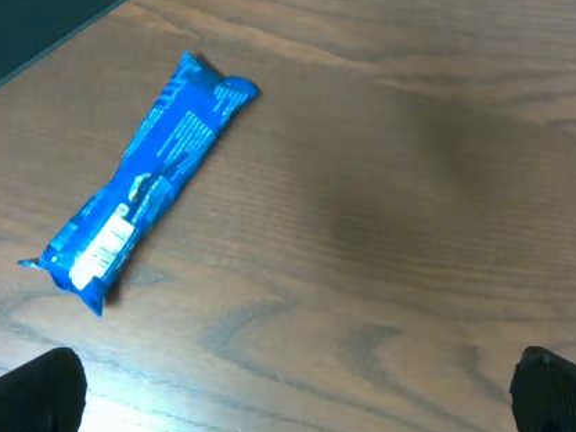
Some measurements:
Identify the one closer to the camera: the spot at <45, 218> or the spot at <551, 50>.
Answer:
the spot at <45, 218>
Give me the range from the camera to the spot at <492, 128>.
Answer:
348 mm
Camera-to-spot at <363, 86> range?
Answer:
347 mm
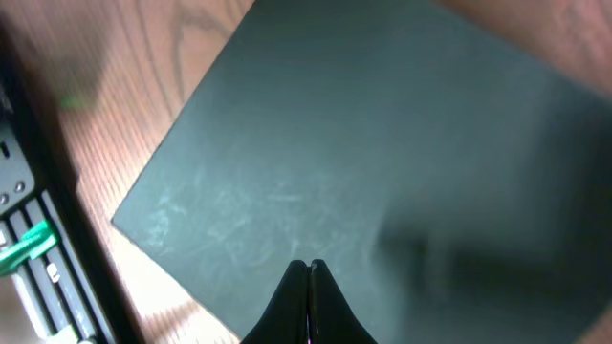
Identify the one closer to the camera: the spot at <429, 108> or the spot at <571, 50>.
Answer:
the spot at <429, 108>
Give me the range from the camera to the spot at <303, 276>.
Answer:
81 mm
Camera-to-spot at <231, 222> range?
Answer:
147 mm
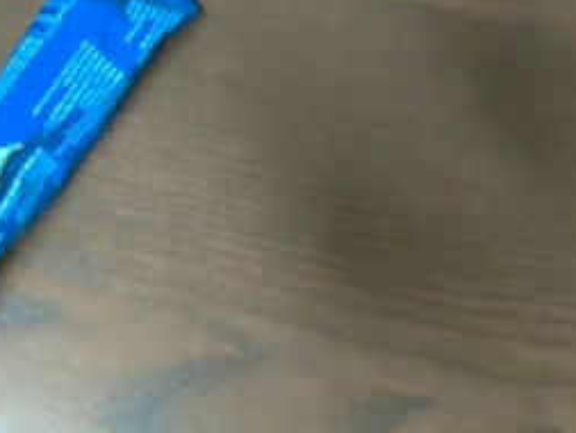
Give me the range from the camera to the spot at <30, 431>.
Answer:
287 mm
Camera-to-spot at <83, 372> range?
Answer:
295 mm
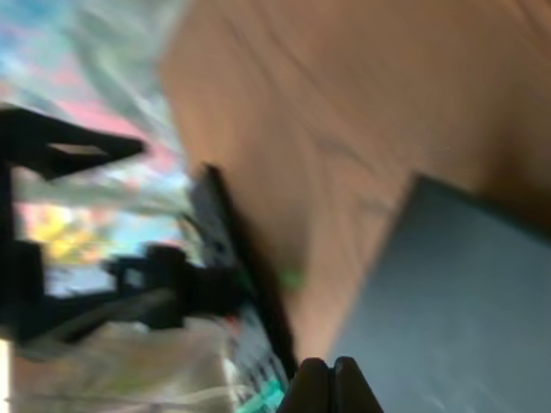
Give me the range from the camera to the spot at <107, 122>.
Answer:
1068 mm
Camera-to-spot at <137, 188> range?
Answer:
1224 mm
